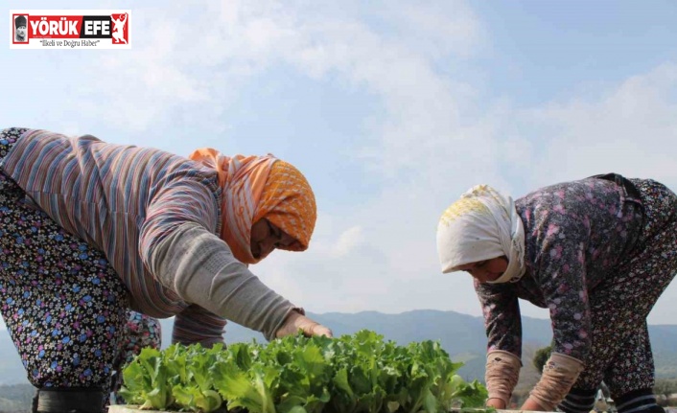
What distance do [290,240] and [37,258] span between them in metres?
0.86

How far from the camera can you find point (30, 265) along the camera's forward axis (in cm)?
223

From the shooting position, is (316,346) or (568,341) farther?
(568,341)

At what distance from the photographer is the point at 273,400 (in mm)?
1167

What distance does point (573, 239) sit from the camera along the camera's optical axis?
2557mm

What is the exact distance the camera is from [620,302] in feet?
9.45

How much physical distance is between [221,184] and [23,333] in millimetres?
809

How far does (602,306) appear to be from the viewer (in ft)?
9.48

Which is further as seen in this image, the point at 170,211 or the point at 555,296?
the point at 555,296

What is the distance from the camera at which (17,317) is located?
221 cm

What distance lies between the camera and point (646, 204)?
2.89 m

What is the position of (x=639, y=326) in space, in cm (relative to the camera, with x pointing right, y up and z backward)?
(135, -54, -299)

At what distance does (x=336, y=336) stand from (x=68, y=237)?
1.20 meters

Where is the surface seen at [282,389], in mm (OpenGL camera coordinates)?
(-98, -319, -1160)

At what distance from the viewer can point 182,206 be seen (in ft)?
6.37

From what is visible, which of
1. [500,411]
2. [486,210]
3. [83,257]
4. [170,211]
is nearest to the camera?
[500,411]

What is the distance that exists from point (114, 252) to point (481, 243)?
1.37 m

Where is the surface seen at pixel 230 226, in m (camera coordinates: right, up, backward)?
(-0.38, -0.07, -2.35)

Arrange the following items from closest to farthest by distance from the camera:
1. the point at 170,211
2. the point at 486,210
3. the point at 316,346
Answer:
1. the point at 316,346
2. the point at 170,211
3. the point at 486,210

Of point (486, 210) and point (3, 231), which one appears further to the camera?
point (486, 210)

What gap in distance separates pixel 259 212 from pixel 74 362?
2.53 ft

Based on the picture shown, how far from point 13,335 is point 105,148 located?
709 millimetres

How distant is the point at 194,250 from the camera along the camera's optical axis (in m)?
1.71
